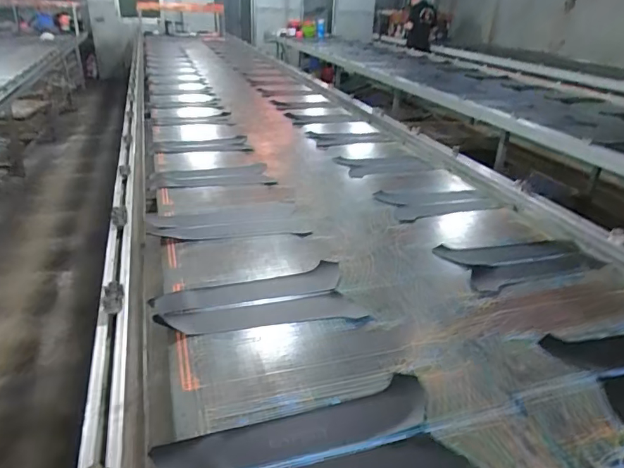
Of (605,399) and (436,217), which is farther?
(436,217)

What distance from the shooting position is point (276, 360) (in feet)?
2.826

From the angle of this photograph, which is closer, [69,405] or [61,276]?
[69,405]

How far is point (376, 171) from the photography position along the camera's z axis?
1862 mm

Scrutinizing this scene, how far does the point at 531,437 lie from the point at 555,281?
53.9cm

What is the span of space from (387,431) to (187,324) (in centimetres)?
43.4

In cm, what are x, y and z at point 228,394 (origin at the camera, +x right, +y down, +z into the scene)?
(-13.9, 26.8, 78.0)

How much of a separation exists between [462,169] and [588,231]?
0.671 meters

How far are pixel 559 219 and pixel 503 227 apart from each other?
19.1 centimetres

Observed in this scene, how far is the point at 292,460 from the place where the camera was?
0.676 meters

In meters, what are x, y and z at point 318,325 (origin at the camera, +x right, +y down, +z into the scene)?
(0.014, 0.189, 0.966)

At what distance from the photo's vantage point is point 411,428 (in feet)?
2.404

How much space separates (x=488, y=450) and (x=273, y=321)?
0.456m

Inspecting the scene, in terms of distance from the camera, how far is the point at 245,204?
58.35 inches

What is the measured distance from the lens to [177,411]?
0.747m

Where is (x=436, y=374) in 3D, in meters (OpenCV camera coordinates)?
(0.226, 0.253, 0.845)

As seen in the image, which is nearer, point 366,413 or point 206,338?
point 366,413

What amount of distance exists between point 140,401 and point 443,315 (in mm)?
629

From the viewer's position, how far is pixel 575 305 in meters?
1.059

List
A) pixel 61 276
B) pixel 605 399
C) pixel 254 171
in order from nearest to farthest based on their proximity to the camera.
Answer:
pixel 605 399
pixel 254 171
pixel 61 276

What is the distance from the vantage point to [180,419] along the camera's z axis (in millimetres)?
734

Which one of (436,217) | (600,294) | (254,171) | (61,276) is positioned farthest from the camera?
(61,276)

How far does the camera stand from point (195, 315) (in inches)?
37.81
